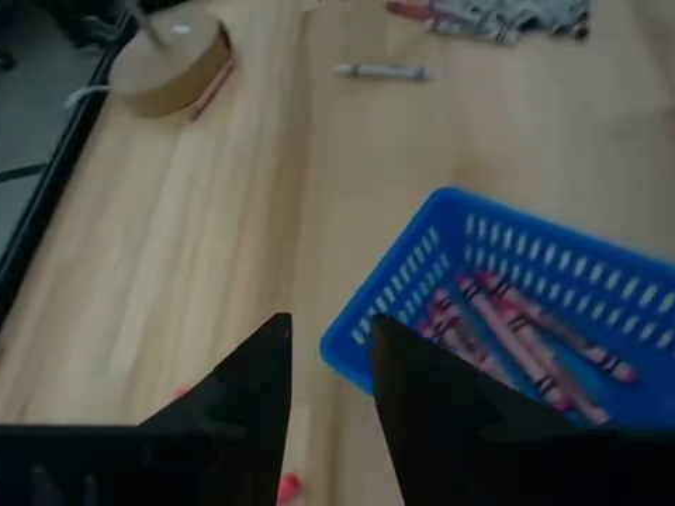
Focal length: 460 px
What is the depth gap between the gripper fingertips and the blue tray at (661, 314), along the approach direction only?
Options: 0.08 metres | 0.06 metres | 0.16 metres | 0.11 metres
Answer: 0.08 metres
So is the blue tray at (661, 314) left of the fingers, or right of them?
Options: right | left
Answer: right
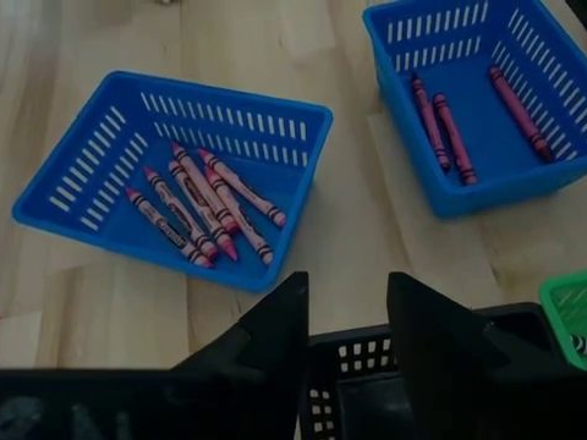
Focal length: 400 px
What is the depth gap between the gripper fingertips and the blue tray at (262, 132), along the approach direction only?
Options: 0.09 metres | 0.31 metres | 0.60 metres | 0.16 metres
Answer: 0.16 metres
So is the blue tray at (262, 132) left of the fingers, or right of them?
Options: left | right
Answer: left
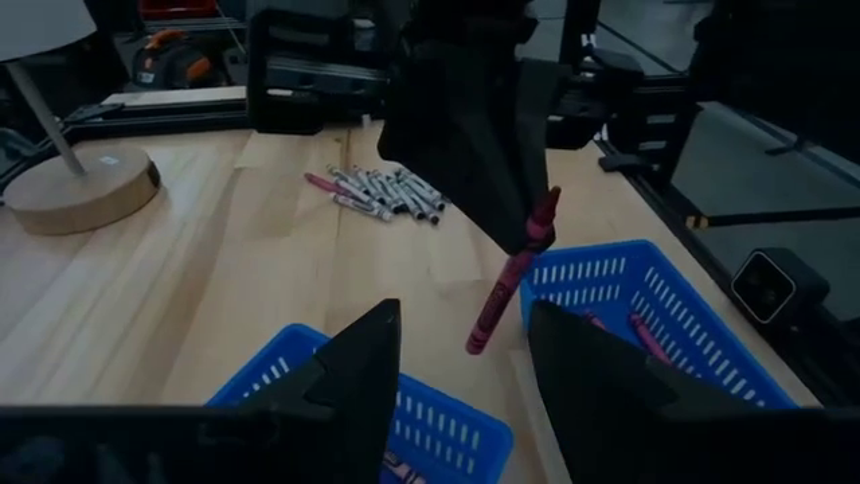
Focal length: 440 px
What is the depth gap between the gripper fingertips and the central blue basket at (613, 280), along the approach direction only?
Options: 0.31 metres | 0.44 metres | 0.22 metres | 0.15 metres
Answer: 0.22 metres
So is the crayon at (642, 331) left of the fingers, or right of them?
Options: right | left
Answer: right
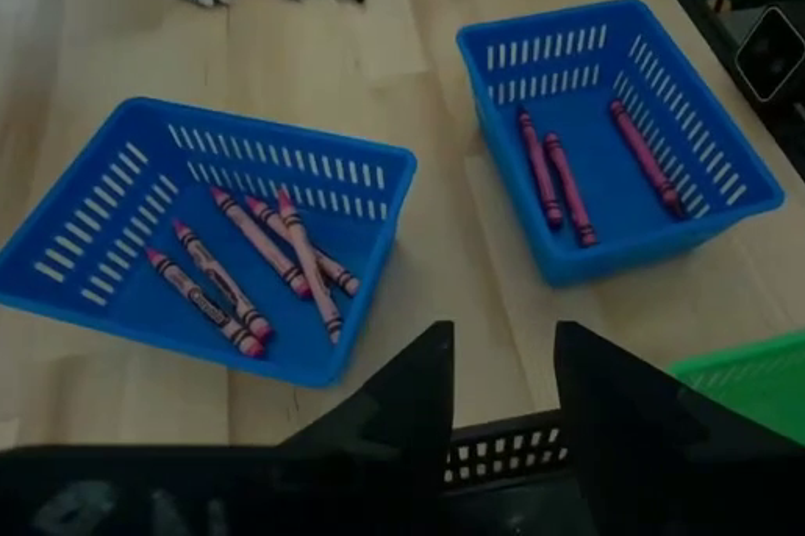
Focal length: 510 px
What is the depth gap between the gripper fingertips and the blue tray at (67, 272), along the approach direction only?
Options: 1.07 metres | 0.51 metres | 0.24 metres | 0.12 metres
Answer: 0.12 metres
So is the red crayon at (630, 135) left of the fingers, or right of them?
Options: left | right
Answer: right
